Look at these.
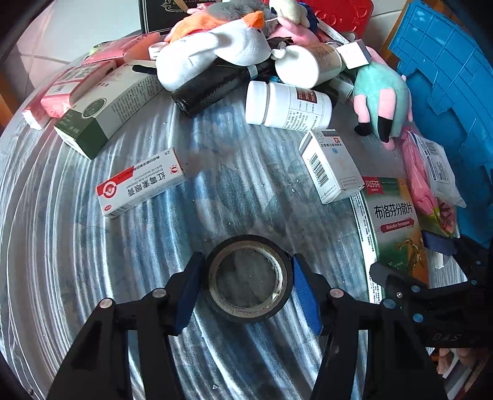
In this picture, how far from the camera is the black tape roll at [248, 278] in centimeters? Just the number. 12.5
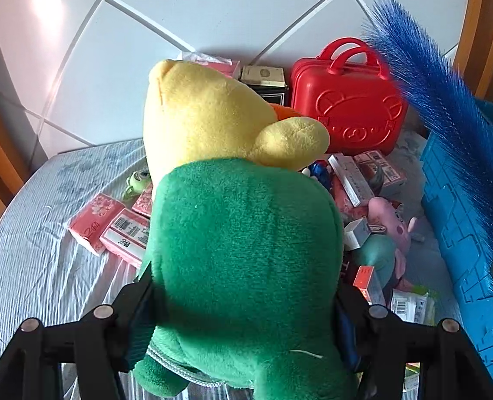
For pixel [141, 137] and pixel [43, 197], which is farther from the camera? pixel [141, 137]
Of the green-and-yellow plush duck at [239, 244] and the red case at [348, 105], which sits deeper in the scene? red case
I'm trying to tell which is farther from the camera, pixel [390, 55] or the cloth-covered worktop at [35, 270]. cloth-covered worktop at [35, 270]
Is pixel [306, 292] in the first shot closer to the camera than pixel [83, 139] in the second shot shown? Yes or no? Yes
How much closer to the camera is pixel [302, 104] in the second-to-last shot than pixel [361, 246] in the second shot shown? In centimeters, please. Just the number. 26.0
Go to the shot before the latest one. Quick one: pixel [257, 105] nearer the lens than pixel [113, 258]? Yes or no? No
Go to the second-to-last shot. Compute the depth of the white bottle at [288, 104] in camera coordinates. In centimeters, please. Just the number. 14.4
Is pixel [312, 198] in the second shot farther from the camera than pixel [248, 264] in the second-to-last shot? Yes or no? No
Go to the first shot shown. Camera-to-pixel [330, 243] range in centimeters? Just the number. 14.3
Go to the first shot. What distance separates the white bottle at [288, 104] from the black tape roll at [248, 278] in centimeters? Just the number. 14.5
